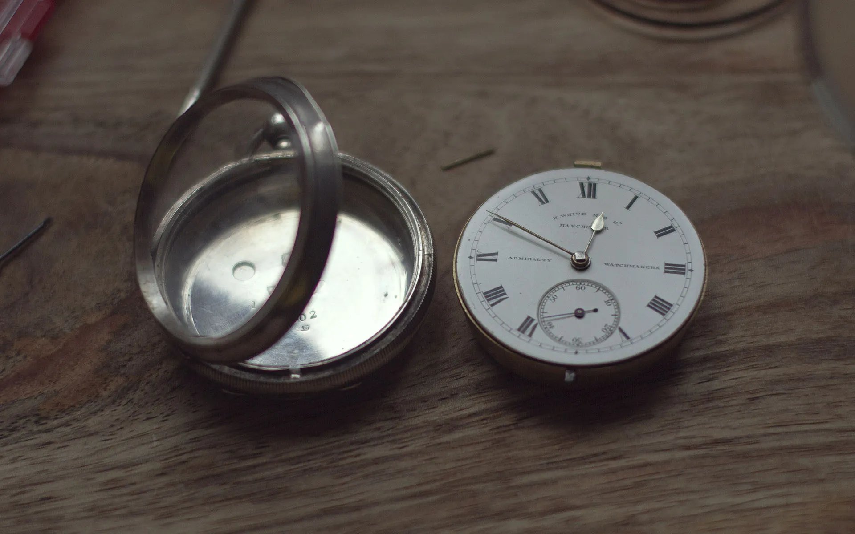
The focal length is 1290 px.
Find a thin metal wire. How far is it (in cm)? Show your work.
Location: (469, 159)
Edges: (441, 168), (495, 149)
Apparent size = sqrt((495 - 441)^2 + (168 - 149)^2) = 57 px
Real size: about 1.1 cm
Distance = focal length * real size / apparent size = 1290 * 1.1 / 57 = 24.9 cm
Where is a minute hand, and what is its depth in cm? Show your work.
Location: (530, 232)
Edges: (487, 210), (572, 254)
Apparent size = sqrt((572 - 487)^2 + (254 - 210)^2) = 96 px
Real size: about 1.6 cm
Distance = focal length * real size / apparent size = 1290 * 1.6 / 96 = 21.5 cm
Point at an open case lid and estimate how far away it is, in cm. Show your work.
Location: (237, 219)
Edges: (201, 357), (275, 78)
Apparent size = sqrt((275 - 201)^2 + (357 - 78)^2) = 289 px
Real size: about 5.0 cm
Distance = focal length * real size / apparent size = 1290 * 5.0 / 289 = 22.3 cm
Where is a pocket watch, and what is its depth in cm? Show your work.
Location: (579, 274)
Edges: (454, 276), (705, 274)
Apparent size = sqrt((705 - 454)^2 + (276 - 274)^2) = 251 px
Real size: about 4.1 cm
Distance = focal length * real size / apparent size = 1290 * 4.1 / 251 = 21.1 cm
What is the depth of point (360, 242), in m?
0.230
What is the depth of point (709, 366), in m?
0.212
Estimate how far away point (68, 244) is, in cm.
23.5
